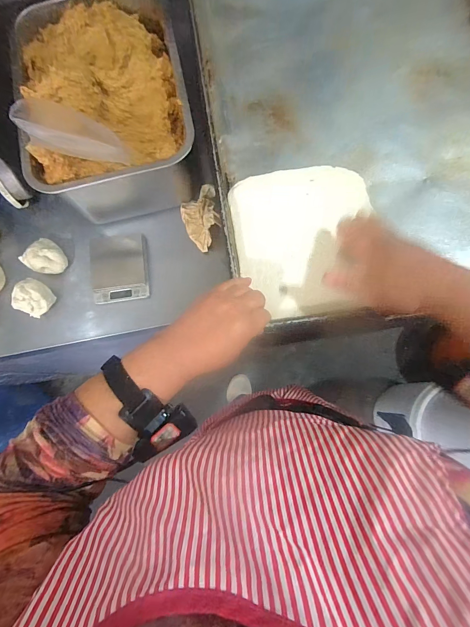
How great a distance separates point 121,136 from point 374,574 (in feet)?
2.04

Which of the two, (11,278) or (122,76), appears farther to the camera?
(11,278)

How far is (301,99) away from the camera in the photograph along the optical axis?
465mm

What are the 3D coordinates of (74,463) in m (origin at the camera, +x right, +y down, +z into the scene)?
(-0.142, 0.132, 0.259)

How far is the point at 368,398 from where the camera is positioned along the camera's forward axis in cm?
124.0

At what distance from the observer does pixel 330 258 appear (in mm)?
400

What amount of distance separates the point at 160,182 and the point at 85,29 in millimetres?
263

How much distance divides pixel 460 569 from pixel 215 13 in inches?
27.17

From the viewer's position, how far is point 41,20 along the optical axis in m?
0.55

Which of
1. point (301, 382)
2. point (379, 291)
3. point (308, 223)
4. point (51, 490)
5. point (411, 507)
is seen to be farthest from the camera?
point (301, 382)

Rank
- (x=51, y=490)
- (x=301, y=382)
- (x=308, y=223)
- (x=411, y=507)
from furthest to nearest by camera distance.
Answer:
(x=301, y=382)
(x=308, y=223)
(x=51, y=490)
(x=411, y=507)

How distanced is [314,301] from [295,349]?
3.175 ft

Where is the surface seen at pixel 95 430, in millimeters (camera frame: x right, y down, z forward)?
(-127, 107, 271)

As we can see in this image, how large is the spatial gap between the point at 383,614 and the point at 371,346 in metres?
1.18

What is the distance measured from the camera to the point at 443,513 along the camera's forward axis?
0.584 ft

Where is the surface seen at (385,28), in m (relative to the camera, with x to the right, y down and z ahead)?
(0.216, -0.409, 0.485)

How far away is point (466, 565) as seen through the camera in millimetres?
152

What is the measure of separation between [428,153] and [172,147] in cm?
36.2

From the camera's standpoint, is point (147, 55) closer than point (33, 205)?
Yes

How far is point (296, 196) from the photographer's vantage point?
0.43m

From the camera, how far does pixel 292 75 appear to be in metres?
0.47

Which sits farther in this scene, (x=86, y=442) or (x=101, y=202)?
(x=101, y=202)

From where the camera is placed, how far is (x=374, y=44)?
0.48 meters
